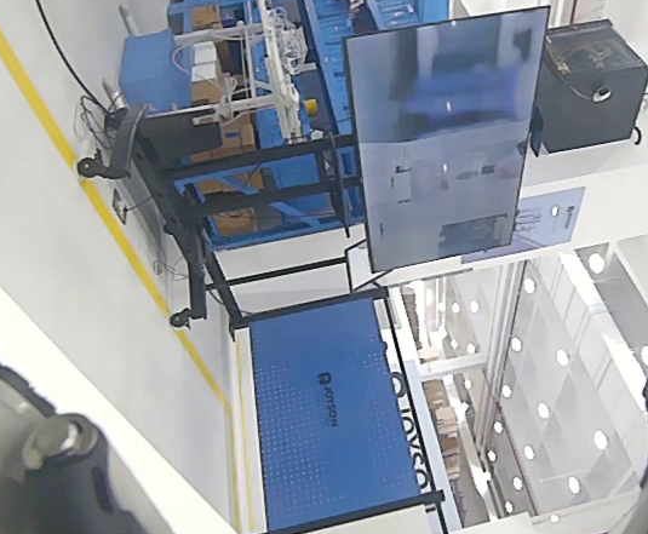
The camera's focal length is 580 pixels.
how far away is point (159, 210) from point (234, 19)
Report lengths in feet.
around 5.5 feet
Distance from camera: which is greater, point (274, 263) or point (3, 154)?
point (274, 263)
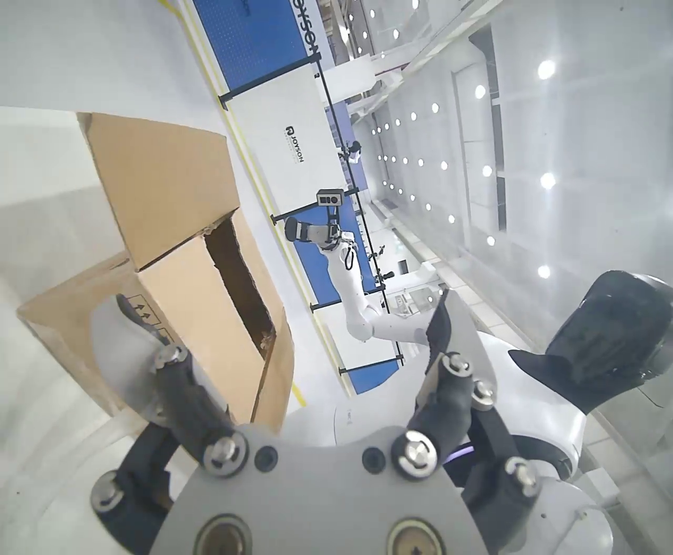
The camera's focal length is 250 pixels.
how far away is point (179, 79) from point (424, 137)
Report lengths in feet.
around 22.2 feet
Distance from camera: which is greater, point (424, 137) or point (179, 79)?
point (424, 137)
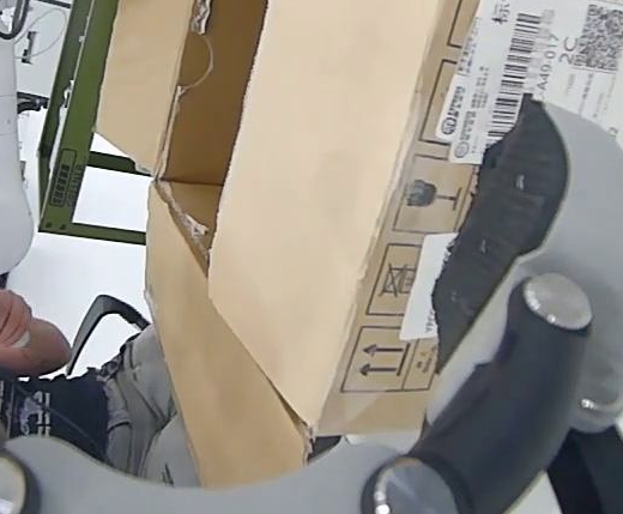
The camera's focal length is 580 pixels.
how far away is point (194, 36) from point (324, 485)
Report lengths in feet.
around 1.5 feet
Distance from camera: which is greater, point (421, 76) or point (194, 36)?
point (194, 36)
